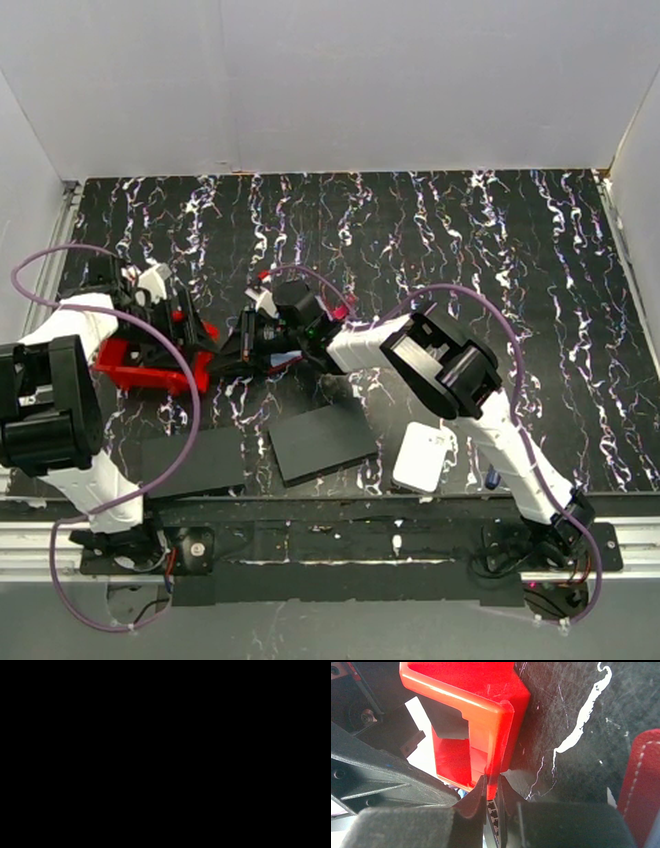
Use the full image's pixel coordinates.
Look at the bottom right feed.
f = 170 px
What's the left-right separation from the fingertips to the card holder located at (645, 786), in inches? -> right 1.8 in
